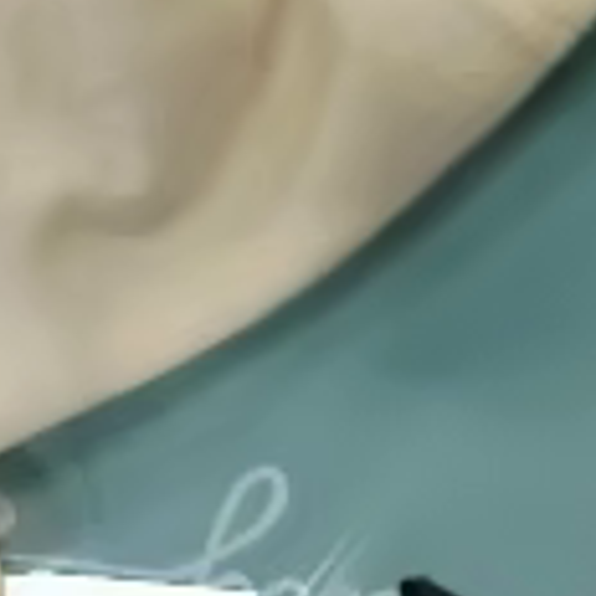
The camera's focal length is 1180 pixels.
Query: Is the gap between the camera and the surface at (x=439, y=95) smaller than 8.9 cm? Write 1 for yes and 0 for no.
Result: 0
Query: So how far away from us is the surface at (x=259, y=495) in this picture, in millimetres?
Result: 216 mm
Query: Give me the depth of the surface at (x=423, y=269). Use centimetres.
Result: 18.9 cm
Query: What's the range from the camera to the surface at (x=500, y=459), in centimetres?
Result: 19.3 cm
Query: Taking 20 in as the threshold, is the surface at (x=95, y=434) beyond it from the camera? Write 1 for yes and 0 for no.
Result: 0
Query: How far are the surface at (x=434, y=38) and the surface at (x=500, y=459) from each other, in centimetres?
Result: 6.7 cm
